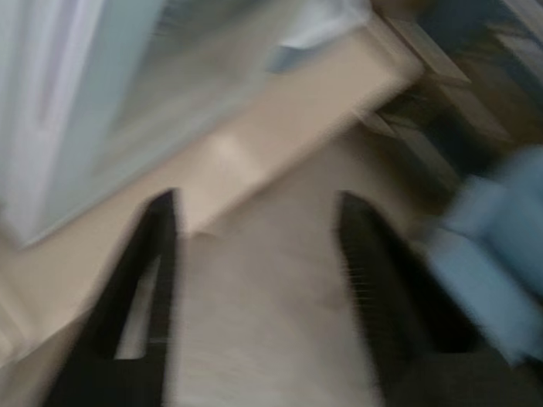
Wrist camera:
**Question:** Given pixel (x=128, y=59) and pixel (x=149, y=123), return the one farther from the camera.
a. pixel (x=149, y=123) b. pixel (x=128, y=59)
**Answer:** a

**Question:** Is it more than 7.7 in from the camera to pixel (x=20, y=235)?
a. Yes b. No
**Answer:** a

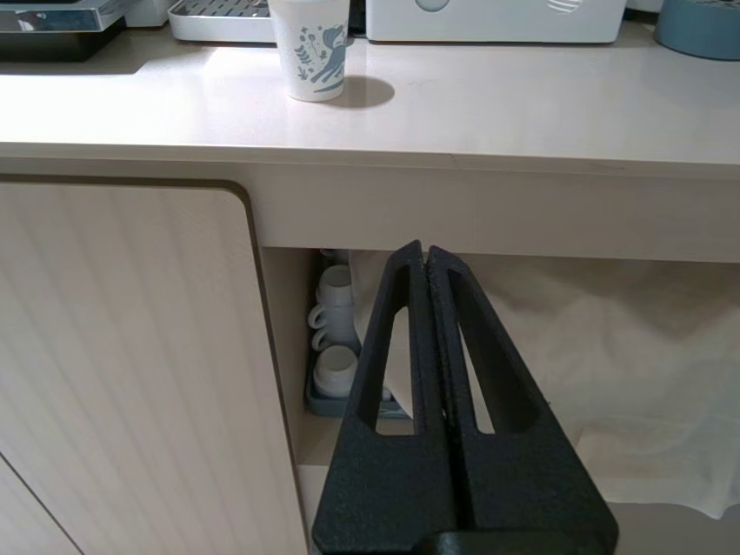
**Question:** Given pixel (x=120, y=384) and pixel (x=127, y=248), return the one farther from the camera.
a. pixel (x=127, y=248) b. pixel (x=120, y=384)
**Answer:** b

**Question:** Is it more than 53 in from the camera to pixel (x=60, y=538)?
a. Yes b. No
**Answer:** b

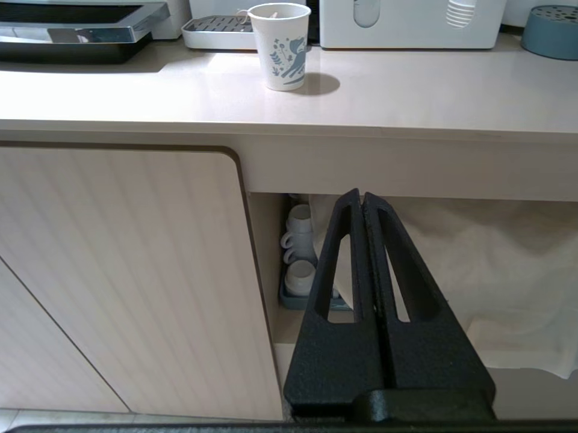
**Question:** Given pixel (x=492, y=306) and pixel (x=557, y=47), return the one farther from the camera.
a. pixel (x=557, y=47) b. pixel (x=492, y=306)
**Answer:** b

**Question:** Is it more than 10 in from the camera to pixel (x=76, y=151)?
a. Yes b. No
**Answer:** a

